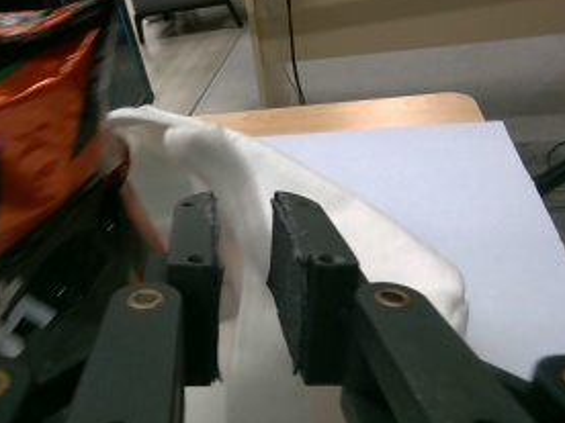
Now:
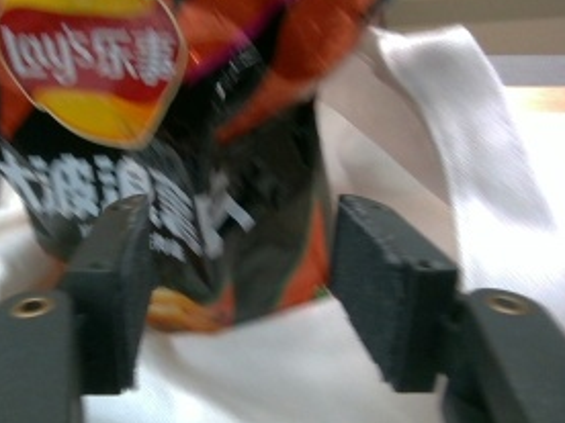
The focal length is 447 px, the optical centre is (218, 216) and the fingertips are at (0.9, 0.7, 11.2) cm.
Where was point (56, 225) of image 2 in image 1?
out of view
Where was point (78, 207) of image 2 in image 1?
out of view
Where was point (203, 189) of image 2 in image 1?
out of view
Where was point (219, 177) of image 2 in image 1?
[12, 285]
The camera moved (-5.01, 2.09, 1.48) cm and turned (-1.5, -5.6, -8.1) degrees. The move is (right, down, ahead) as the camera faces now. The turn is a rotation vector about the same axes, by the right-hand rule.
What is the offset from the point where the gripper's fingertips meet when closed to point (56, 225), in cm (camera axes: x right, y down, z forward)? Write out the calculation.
In image 1: out of view, so can't triangulate
Depth by eye ≈ 16.1 cm
Right of the camera = (x - centre x) × depth / focal length = (56 - 218) × 16.1 / 447 = -5.8 cm
Down from the camera = (y - centre y) × depth / focal length = (225 - 216) × 16.1 / 447 = 0.3 cm
From the fingertips = (right, down, depth) - fingertips = (-5.8, 0.3, 16.1) - (0.9, 0.7, 11.2) = (-6.7, -0.4, 4.9) cm
Between the fingers? no
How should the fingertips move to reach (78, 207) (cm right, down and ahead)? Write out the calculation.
In image 1: out of view, so can't triangulate
Depth by eye ≈ 15.0 cm
Right of the camera = (x - centre x) × depth / focal length = (78 - 218) × 15.0 / 447 = -4.7 cm
Down from the camera = (y - centre y) × depth / focal length = (207 - 216) × 15.0 / 447 = -0.3 cm
From the fingertips = (right, down, depth) - fingertips = (-4.7, -0.3, 15.0) - (0.9, 0.7, 11.2) = (-5.6, -1.0, 3.8) cm
Between the fingers? no
